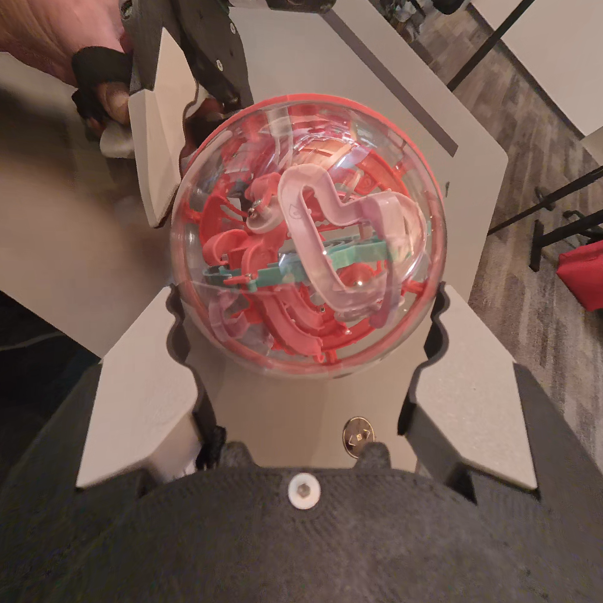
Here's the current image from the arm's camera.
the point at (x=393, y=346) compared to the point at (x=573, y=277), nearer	point at (x=393, y=346)
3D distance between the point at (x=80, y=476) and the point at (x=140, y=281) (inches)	7.3
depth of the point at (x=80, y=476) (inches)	2.2
